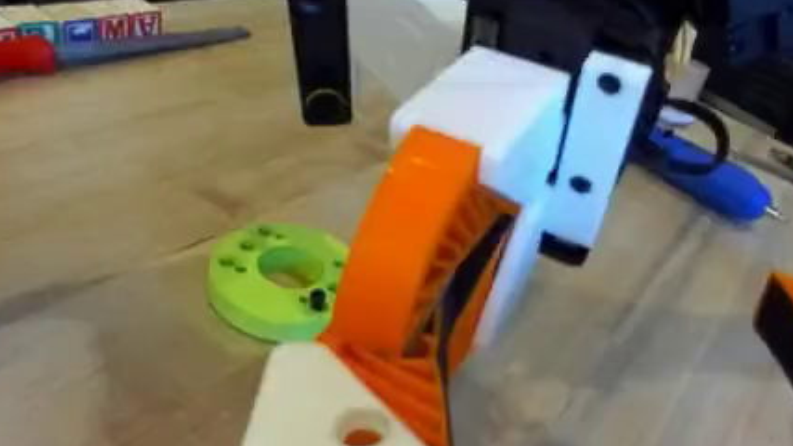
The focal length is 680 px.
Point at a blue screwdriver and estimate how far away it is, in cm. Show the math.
Pixel: (728, 192)
Endpoints: (702, 202), (725, 162)
Span in pixels = √((725 − 702)² + (202 − 162)²) = 46 px
Physical span ≈ 4.3 cm
Depth = focal length × physical span ÷ span in pixels = 680 × 4.3 ÷ 46 = 63.6 cm
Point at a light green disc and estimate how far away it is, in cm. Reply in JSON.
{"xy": [275, 268], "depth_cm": 39.8}
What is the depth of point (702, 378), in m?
0.448
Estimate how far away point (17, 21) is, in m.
0.503
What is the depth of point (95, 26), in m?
0.543
